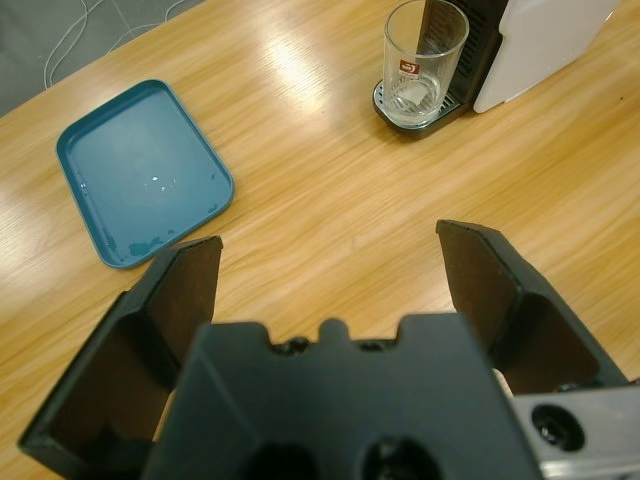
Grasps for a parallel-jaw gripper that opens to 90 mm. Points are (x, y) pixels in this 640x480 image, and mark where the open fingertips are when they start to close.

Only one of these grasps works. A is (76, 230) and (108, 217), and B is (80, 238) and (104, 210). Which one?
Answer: B

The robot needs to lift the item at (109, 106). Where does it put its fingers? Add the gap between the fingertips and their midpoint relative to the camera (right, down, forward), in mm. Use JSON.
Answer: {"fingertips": [[73, 210], [93, 198]], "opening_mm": 28, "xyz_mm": [-297, -67, 360]}

